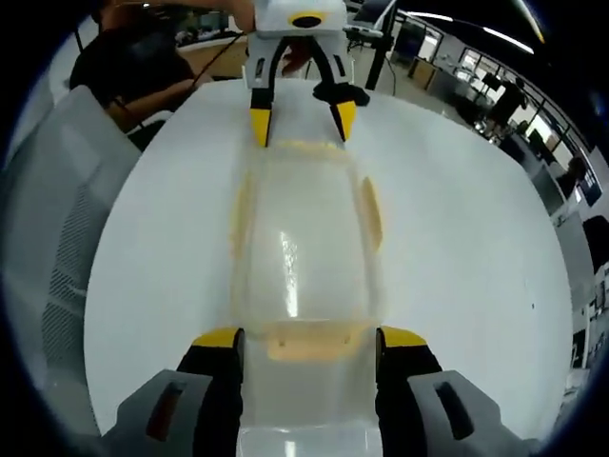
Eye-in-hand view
> Estimate the distance that separates the spot at (343, 167) and the spot at (176, 91). Measure in mm. Tell me briefly.
Approximately 607 mm.
> Depth reading at the spot at (343, 167) in mm? Tell me briefly.
Its depth is about 208 mm.
> Who is nearer to the camera, the spot at (392, 105) or the spot at (284, 352)? Tell me briefly.
Should be the spot at (284, 352).
> camera to the spot at (176, 91) longer than camera to the spot at (252, 70)? True or false?
True
